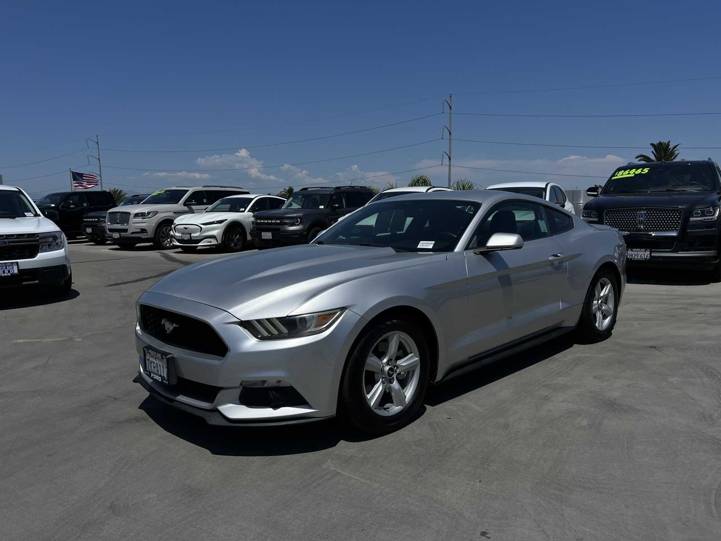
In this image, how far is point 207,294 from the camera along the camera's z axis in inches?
141

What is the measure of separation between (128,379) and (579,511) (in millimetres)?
3718

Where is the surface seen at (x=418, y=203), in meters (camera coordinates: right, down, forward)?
(0.50, -0.57, 5.02)

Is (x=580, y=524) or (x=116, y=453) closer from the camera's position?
(x=580, y=524)

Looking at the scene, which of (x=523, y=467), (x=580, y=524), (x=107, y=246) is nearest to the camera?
(x=580, y=524)

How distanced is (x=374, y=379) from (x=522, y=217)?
224 cm

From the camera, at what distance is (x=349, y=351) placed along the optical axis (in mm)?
3445

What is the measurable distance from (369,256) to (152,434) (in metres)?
1.87

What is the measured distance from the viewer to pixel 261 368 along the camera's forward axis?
10.6 feet

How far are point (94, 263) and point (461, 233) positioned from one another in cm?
1237

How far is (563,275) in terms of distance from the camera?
5.18 m

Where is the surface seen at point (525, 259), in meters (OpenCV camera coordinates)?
(1.35, -0.09, 4.77)

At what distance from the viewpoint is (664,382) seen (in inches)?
183

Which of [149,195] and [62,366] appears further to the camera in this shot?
[149,195]

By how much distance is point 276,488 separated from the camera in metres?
3.09

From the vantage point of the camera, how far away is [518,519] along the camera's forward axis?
277cm

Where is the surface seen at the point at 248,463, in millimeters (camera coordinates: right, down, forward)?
(-648, 1121, 3395)

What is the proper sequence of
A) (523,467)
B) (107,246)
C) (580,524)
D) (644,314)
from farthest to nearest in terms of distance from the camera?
(107,246), (644,314), (523,467), (580,524)

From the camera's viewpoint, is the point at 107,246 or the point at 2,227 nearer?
the point at 2,227

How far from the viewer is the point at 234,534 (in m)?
2.68

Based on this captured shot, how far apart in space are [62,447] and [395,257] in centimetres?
247

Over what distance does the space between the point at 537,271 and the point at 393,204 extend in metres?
1.36

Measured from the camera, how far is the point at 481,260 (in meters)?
4.36
